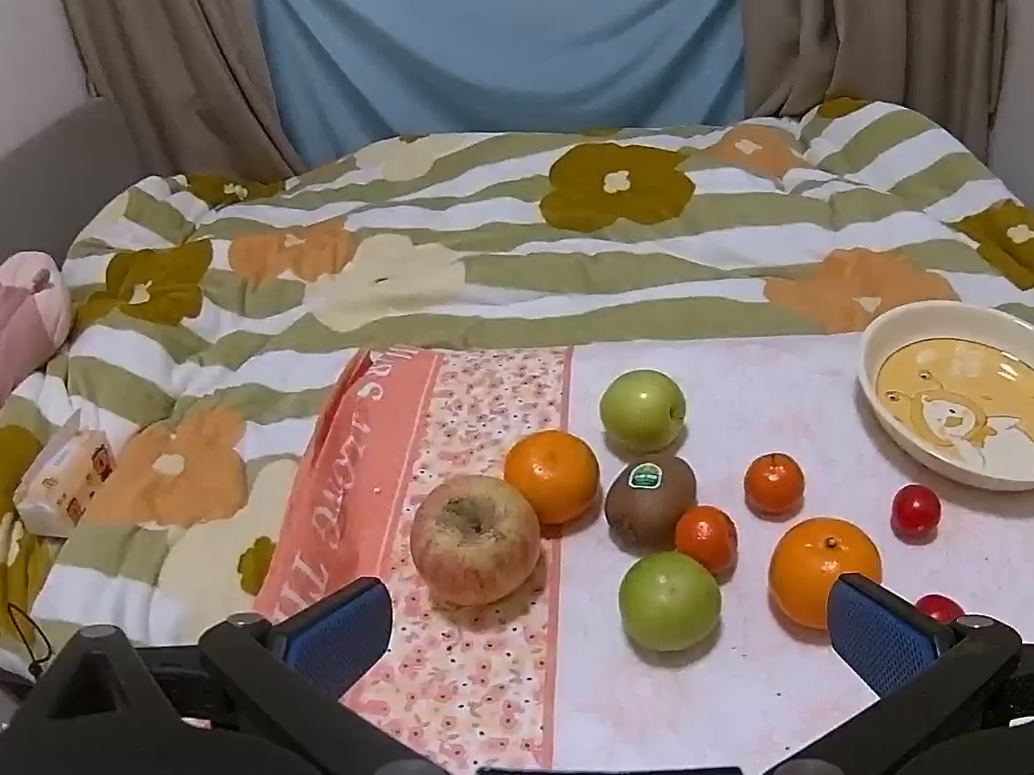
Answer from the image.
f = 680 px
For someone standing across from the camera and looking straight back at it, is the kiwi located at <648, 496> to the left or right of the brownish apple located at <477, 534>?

left

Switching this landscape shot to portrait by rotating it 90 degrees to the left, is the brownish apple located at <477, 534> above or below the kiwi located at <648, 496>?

below

